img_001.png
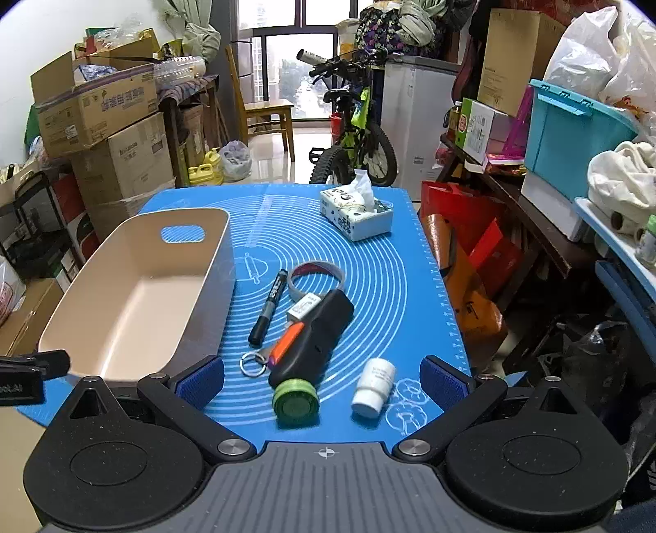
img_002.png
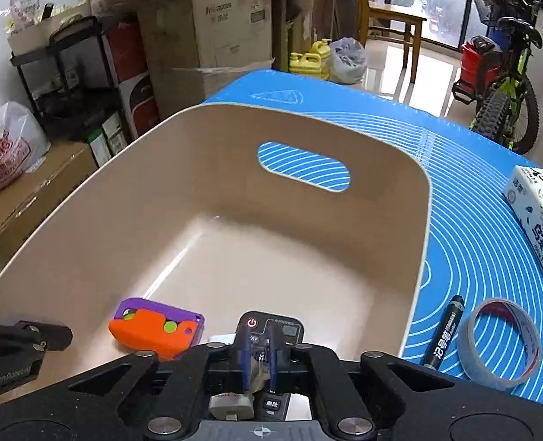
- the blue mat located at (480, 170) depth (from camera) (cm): 39
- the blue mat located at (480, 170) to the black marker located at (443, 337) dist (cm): 29
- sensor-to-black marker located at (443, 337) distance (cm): 22
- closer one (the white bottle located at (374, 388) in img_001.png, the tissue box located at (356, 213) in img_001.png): white bottle
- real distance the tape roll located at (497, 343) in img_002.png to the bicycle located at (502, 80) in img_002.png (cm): 85
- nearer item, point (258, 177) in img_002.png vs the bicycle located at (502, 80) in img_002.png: point (258, 177) in img_002.png
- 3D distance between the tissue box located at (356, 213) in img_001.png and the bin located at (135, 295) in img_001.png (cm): 42
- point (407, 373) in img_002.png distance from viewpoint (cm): 8
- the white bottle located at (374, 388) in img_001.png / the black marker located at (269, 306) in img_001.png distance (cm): 19
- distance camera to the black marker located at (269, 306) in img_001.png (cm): 43
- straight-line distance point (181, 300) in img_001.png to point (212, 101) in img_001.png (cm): 185
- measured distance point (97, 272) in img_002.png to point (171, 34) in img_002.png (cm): 86
